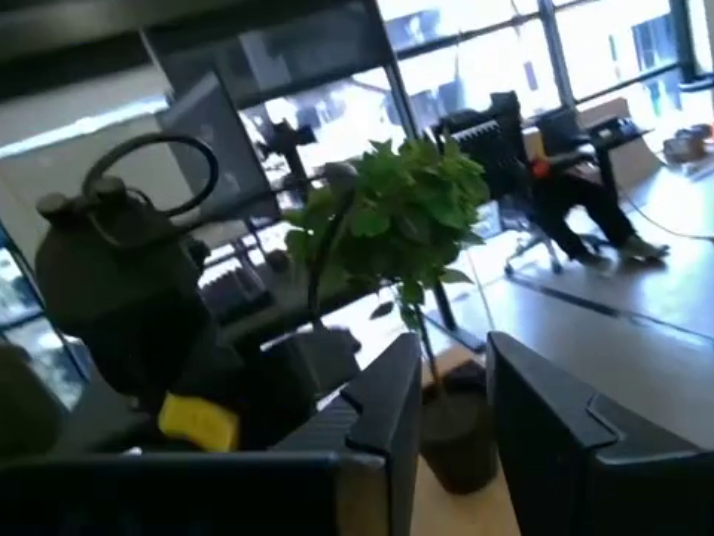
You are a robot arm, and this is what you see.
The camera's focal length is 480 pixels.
the spot at [542, 375] observed depth:
0.08 metres
the spot at [664, 201] or the spot at [216, 106] farther away:
the spot at [664, 201]
farther from lens, the spot at [632, 91] or the spot at [546, 221]:
the spot at [632, 91]
the spot at [170, 29] z distance from camera:
3.34 metres
distance camera to the spot at [256, 73]:
3.55 metres
